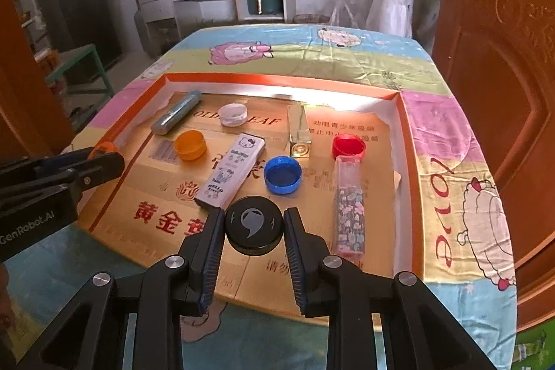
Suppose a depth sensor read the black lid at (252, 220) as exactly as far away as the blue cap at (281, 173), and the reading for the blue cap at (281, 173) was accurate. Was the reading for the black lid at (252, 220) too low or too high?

too high

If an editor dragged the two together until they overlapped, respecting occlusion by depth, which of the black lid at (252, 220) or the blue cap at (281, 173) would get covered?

the blue cap

